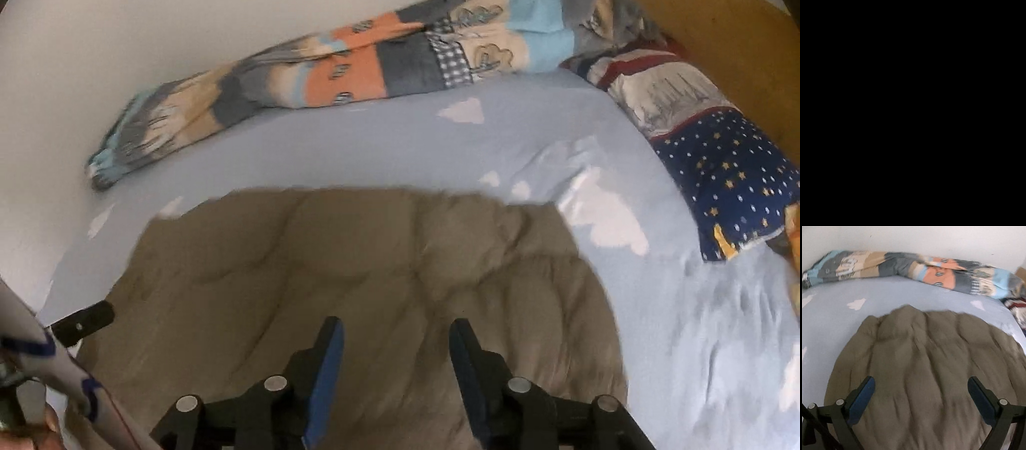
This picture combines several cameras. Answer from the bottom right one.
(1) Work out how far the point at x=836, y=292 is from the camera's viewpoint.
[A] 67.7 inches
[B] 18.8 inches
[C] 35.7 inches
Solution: [B] 18.8 inches
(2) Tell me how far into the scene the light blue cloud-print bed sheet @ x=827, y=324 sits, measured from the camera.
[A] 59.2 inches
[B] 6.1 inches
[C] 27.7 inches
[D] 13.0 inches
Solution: [D] 13.0 inches
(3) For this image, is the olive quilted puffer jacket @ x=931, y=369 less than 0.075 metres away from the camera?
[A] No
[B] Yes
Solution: [A] No
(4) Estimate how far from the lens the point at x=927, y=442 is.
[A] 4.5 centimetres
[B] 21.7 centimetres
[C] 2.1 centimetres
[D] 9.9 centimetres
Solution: [D] 9.9 centimetres
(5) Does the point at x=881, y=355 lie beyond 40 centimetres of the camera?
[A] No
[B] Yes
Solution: [A] No
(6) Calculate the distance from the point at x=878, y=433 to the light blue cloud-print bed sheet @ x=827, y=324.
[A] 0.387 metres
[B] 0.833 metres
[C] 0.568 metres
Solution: [A] 0.387 metres
